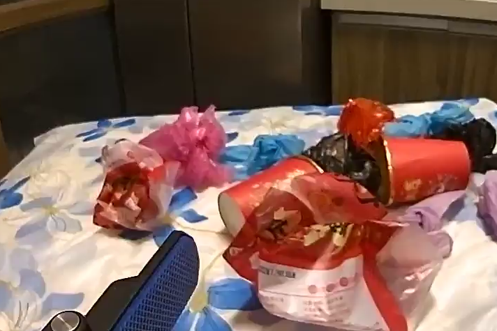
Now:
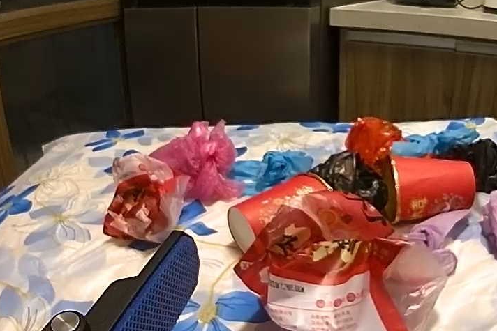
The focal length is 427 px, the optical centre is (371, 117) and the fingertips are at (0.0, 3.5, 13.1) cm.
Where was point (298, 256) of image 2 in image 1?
[289, 241]
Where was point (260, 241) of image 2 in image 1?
[248, 225]
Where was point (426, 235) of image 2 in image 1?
[421, 217]
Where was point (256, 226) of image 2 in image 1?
[246, 210]
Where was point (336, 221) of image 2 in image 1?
[327, 203]
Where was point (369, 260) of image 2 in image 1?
[362, 243]
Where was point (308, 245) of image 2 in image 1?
[299, 229]
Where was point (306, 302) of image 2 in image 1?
[298, 288]
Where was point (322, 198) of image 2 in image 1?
[312, 180]
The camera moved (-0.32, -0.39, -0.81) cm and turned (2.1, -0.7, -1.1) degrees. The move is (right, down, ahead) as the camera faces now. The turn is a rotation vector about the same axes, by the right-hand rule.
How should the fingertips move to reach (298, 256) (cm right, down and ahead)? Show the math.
Same point in image 1: (289, 241)
Lens distortion: small
Corrected for the turn = (289, 241) rotated by (-2.1, 0.7, 1.1) degrees = (291, 256)
Disparity in x = 291 - 298 = -7 px, too small to triangulate
Depth: about 26.1 cm
Right of the camera: about -4.7 cm
Down from the camera: about 9.0 cm
Offset = (right, down, depth) - fingertips = (-4.7, 9.0, 26.1) - (0.0, 3.5, 13.1) = (-4.7, 5.5, 13.0) cm
Would the fingertips close on that exact spot? no
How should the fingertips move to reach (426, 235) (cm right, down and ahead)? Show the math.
Same point in image 1: (421, 217)
Lens distortion: small
Corrected for the turn = (421, 217) rotated by (-2.1, 0.7, 1.1) degrees = (425, 235)
Disparity in x = 425 - 426 = -1 px, too small to triangulate
Depth: about 35.4 cm
Right of the camera: about 4.7 cm
Down from the camera: about 10.2 cm
Offset = (right, down, depth) - fingertips = (4.7, 10.2, 35.4) - (0.0, 3.5, 13.1) = (4.7, 6.7, 22.3) cm
Would the fingertips close on that exact spot? no
